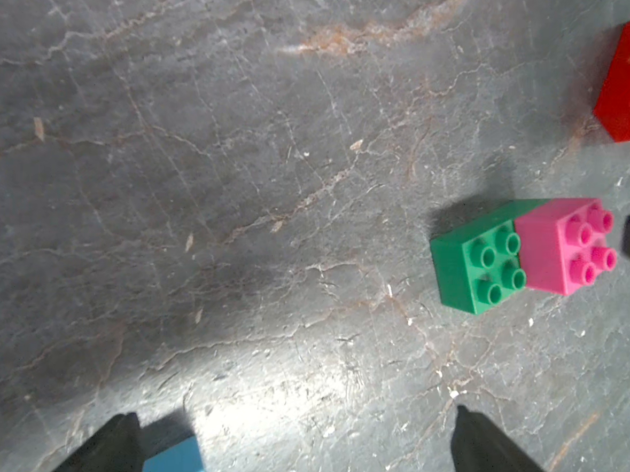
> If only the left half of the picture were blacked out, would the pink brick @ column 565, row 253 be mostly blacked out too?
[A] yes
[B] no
[B] no
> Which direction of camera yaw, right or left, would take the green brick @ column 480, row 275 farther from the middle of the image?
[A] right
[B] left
[B] left
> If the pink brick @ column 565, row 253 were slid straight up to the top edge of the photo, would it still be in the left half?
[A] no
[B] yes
[A] no
